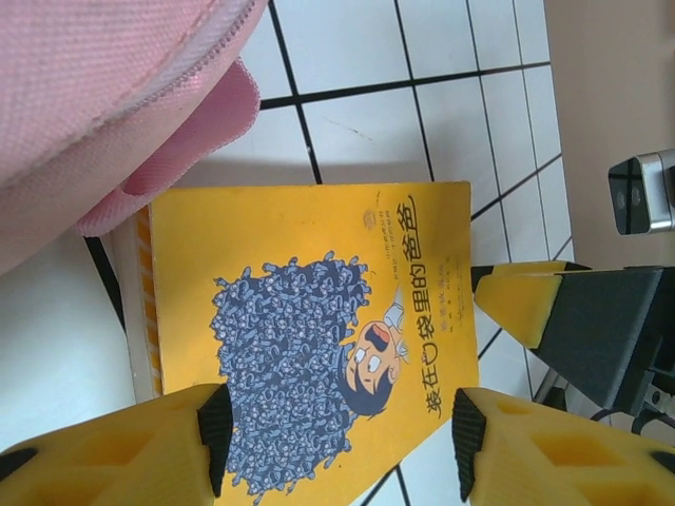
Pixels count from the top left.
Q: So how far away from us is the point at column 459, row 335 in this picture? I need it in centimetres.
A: 26 centimetres
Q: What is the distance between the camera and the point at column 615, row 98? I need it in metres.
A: 0.49 metres
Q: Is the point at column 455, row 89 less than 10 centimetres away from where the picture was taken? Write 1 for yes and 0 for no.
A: 0
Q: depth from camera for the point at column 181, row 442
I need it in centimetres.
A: 7 centimetres
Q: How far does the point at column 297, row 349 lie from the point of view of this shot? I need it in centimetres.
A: 16 centimetres
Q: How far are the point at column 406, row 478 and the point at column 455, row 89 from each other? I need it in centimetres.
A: 26 centimetres
